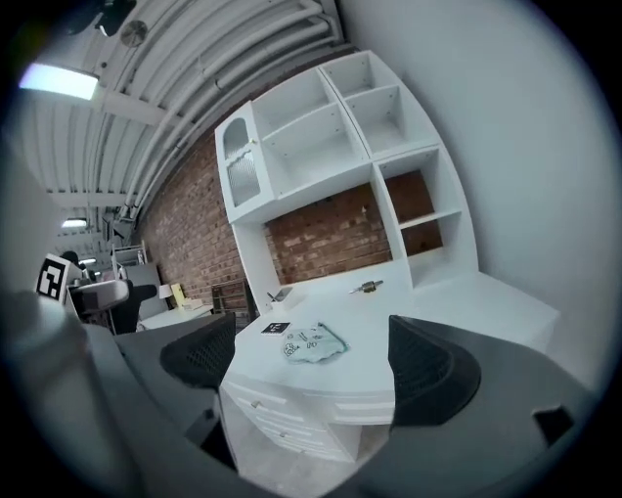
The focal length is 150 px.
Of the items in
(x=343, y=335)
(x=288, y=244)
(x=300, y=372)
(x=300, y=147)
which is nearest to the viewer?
(x=300, y=372)

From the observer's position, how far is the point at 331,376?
26.3cm

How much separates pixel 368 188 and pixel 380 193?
0.278 metres

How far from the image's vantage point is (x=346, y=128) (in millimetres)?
560

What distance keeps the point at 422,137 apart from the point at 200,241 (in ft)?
5.924

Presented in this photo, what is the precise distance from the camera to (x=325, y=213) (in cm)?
86.1

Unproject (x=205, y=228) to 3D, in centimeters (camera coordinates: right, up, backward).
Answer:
(-99.4, 19.1, -121.6)

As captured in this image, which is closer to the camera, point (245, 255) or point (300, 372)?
point (300, 372)

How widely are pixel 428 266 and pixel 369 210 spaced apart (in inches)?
16.82

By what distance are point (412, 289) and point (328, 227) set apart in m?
0.551

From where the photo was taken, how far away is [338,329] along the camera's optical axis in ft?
1.409

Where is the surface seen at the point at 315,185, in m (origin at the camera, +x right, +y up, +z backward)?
(0.018, 0.256, -0.564)

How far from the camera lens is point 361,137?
0.466 metres

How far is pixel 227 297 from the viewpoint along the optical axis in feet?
4.037

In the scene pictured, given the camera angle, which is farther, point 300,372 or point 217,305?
point 217,305

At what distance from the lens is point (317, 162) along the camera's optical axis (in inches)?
30.03

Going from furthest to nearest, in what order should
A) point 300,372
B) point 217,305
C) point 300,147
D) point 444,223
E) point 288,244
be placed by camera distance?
1. point 217,305
2. point 288,244
3. point 300,147
4. point 444,223
5. point 300,372

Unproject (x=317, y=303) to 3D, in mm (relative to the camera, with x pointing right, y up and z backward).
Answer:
(30, -262, -680)

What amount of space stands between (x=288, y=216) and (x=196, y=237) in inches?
43.10

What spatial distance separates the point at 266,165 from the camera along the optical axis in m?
0.588

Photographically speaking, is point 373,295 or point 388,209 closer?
point 388,209

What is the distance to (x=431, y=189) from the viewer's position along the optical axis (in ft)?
1.791

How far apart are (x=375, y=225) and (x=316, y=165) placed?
1.549ft
